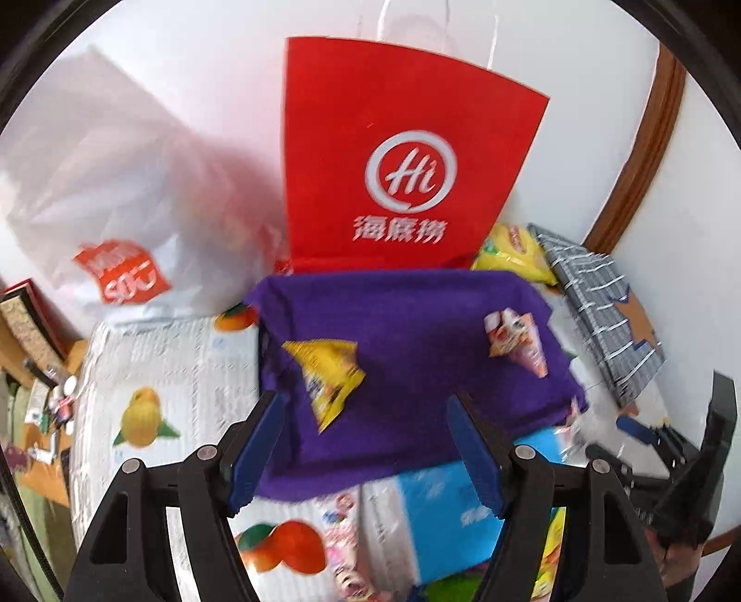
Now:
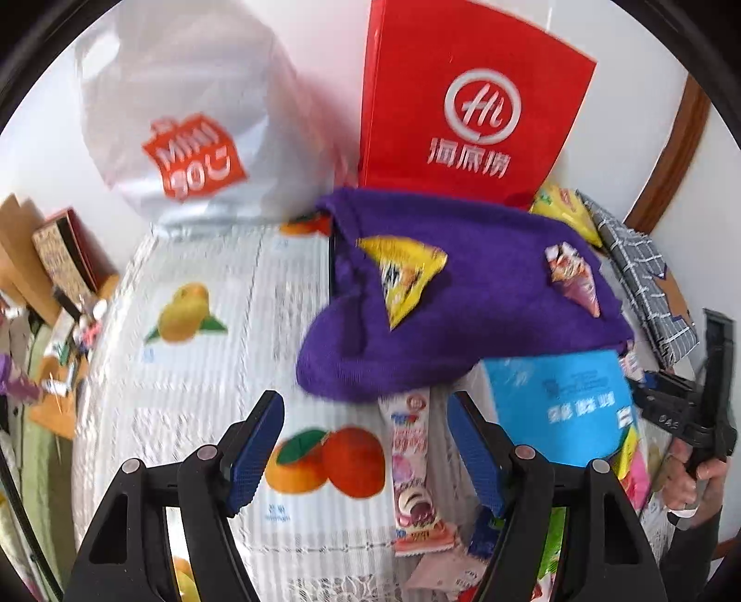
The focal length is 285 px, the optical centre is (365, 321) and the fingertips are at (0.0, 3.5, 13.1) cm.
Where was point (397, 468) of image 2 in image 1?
[333, 556]
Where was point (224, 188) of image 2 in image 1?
[154, 296]
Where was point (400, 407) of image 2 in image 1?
[331, 507]
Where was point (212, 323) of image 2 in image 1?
[166, 429]
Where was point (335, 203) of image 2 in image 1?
[261, 298]
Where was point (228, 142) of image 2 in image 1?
[148, 257]
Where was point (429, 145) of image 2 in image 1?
[354, 223]
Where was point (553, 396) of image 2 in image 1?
[467, 501]
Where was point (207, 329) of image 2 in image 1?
[163, 435]
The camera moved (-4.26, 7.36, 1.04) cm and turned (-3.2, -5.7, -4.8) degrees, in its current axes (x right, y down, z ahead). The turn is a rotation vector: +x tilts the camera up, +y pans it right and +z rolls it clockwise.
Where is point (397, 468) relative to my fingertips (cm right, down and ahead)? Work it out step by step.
Same point in image 1: (333, 556)
Lens distortion: too large to triangulate
Depth ≈ 16.3 cm
Right of the camera ≈ 2.0 cm
Down from the camera ≈ 9.3 cm
From the fingertips = (right, down, depth) - fingertips = (2.0, 9.3, 16.3) - (0.0, 3.5, 13.1) = (2.0, 5.8, 3.2) cm
If I closed now, would that point be between the fingertips? no
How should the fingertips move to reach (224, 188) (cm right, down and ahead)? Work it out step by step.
Same point in image 1: (154, 296)
Lens distortion: too large to triangulate
Depth ≈ 22.5 cm
Right of the camera ≈ -13.3 cm
Down from the camera ≈ -12.7 cm
From the fingertips = (right, down, depth) - fingertips = (-13.3, -12.7, 22.5) - (0.0, 3.5, 13.1) = (-13.3, -16.2, 9.4) cm
If I closed now, would that point be between the fingertips? no
